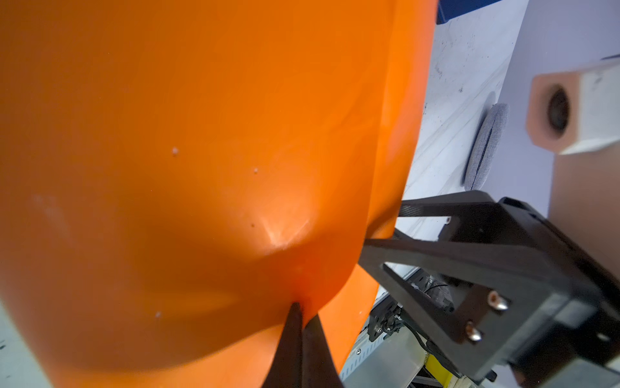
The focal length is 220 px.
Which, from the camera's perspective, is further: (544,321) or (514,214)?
(514,214)

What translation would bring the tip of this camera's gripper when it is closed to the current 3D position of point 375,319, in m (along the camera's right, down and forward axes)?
(0.121, 0.154, 0.279)

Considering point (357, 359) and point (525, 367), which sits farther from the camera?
point (357, 359)

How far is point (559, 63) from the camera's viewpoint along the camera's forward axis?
382mm

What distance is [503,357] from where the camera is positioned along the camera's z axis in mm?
101

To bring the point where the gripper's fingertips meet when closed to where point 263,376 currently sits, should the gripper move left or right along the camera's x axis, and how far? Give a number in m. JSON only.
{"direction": "left", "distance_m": 0.020}

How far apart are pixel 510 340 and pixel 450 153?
0.335 m

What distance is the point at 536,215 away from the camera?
13.6 cm

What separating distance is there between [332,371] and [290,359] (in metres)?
0.013

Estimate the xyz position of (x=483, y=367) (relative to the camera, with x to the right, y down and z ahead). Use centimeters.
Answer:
(8.7, 8.0, 10.6)

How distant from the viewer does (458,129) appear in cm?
35.7

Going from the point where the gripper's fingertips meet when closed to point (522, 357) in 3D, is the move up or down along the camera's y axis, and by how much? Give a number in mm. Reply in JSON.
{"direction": "down", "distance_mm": 20}

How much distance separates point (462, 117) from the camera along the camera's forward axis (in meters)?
0.354

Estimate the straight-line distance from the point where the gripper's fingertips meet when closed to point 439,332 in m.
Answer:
0.078

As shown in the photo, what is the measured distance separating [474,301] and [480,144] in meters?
0.401

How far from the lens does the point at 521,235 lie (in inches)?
4.52

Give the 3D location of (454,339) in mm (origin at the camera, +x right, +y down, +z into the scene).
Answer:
(78, 72, 113)

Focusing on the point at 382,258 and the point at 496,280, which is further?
the point at 382,258

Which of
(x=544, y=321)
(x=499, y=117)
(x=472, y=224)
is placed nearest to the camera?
(x=544, y=321)

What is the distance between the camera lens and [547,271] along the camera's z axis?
8.8 cm

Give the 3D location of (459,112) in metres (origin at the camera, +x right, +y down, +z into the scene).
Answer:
(0.243, -0.115, 0.341)

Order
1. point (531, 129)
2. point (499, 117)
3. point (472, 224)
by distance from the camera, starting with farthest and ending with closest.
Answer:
1. point (499, 117)
2. point (472, 224)
3. point (531, 129)

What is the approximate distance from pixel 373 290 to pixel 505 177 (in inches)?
20.66

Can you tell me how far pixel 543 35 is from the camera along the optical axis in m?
0.383

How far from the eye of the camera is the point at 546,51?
38.7 centimetres

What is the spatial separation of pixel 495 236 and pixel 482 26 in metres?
0.320

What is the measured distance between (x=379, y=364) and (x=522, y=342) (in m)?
0.487
